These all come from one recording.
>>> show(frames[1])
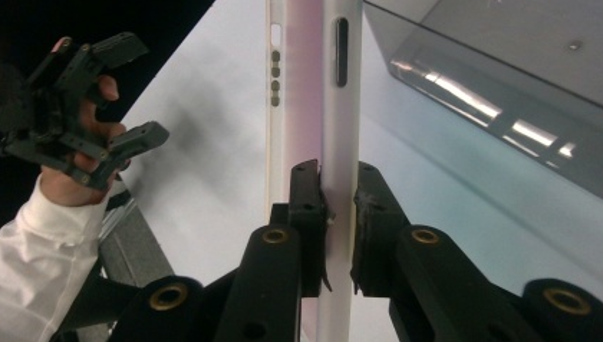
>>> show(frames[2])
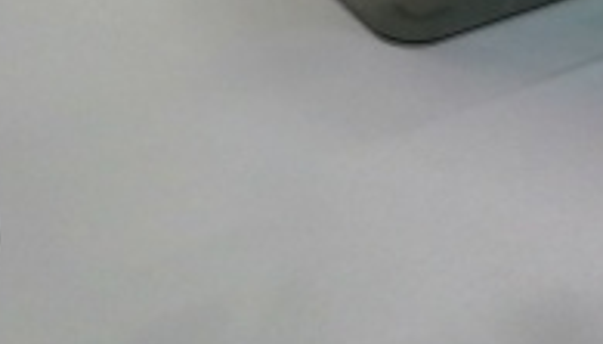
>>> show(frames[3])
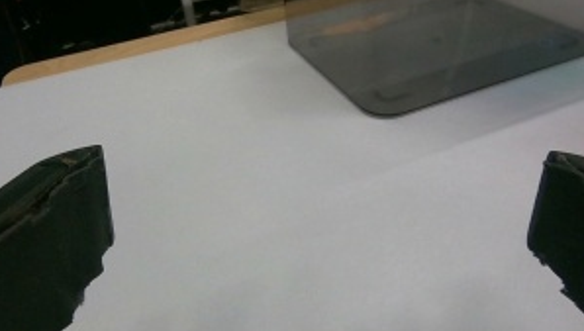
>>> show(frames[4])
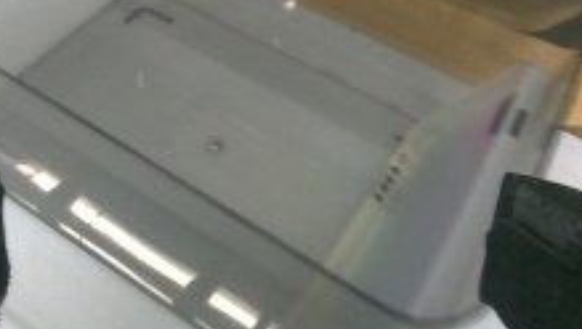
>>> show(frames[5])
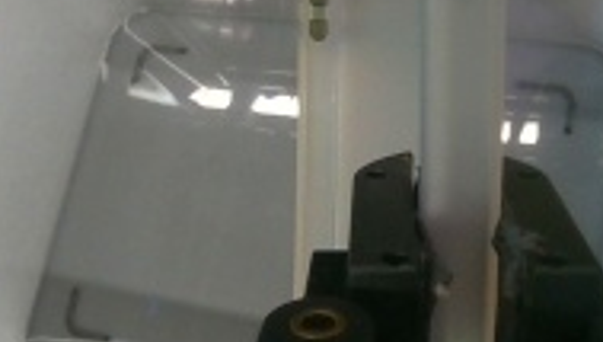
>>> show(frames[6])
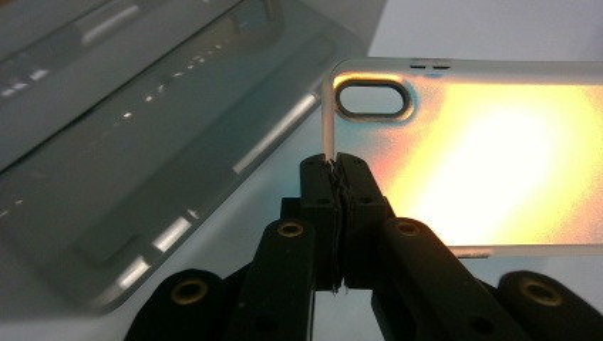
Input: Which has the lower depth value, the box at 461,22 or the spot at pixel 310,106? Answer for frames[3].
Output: For the box at 461,22 versus the spot at pixel 310,106, closer to the camera is the box at 461,22.
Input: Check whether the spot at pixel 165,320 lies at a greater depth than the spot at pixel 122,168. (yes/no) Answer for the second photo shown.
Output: no
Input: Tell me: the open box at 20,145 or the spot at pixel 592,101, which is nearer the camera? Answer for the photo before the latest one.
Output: Between the spot at pixel 592,101 and the open box at 20,145, the nearer to the camera turns out to be the spot at pixel 592,101.
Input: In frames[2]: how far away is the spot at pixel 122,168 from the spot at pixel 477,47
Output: The actual distance between the spot at pixel 477,47 and the spot at pixel 122,168 is close to 6.2 in.
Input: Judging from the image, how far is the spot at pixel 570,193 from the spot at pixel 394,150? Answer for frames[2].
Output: Between the spot at pixel 570,193 and the spot at pixel 394,150, the distance is 2.3 in.
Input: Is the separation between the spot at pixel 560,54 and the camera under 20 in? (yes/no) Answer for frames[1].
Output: yes
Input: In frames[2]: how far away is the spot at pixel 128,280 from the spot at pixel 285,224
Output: The distance separating the spot at pixel 285,224 and the spot at pixel 128,280 is roughly 2.1 in.
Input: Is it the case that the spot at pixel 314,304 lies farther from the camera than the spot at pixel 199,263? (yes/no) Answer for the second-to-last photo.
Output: no
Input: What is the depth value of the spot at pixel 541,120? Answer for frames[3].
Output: The camera's distance to the spot at pixel 541,120 comes out to 10.9 in.
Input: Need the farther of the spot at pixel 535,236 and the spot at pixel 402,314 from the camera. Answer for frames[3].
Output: Of the spot at pixel 535,236 and the spot at pixel 402,314, the camera is farther from the spot at pixel 402,314.
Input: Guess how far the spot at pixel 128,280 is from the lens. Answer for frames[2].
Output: The spot at pixel 128,280 lies at roughly 8.2 in from the camera.
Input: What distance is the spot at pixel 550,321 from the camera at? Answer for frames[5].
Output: The camera's distance to the spot at pixel 550,321 comes out to 2.9 in.
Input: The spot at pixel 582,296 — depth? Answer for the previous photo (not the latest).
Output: Relative to the camera, the spot at pixel 582,296 sits at a depth of 2.8 in.
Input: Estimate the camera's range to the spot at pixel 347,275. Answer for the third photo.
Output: In camera coordinates, the spot at pixel 347,275 has a depth of 7.8 in.
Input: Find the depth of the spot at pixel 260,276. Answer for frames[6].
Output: Relative to the camera, the spot at pixel 260,276 sits at a depth of 2.3 in.
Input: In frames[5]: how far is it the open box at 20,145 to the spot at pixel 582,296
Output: The open box at 20,145 and the spot at pixel 582,296 sit about 10.1 in from each other.
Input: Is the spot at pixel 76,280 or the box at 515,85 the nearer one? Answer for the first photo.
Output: Of the spot at pixel 76,280 and the box at 515,85, the shallower in depth is the box at 515,85.
